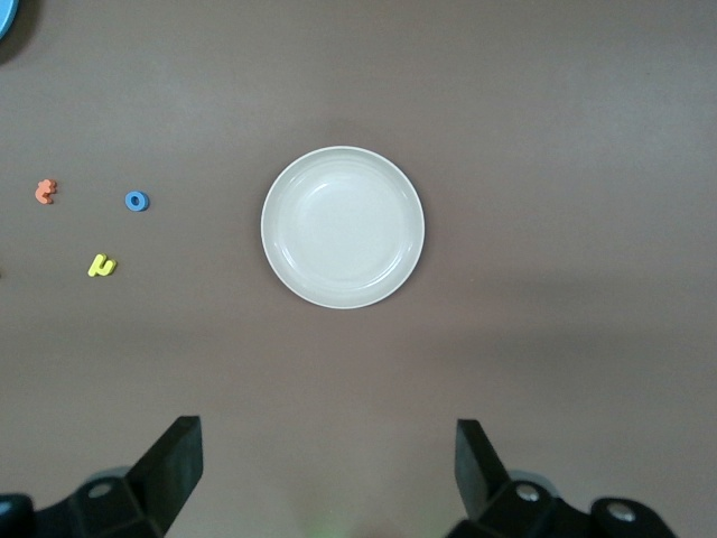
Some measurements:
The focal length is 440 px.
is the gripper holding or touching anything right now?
no, the gripper's jaws are open and it isn't holding anything.

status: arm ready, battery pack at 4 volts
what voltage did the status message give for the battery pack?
4 volts

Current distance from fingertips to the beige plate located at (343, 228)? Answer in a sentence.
That's about 39.9cm.

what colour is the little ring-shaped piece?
the little ring-shaped piece is blue.

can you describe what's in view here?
a round, pale plate sits on a plain grey-brown surface, with a few small colourful pieces scattered to its left. part of something blue shows in the top left corner, and two dark gripper fingers reach in from the bottom edge.

